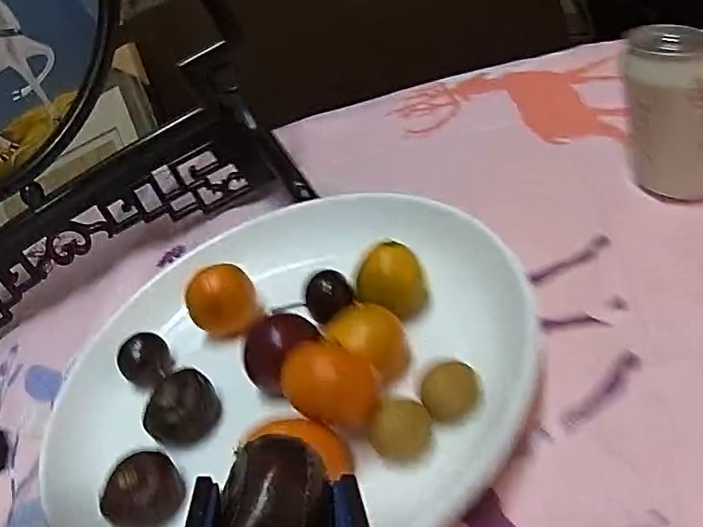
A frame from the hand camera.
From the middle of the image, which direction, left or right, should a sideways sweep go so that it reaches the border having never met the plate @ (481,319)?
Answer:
left
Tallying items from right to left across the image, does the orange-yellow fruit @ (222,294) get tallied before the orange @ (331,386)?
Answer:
no
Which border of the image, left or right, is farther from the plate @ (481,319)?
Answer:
left
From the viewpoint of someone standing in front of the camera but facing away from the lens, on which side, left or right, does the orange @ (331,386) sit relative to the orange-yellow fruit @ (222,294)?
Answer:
right
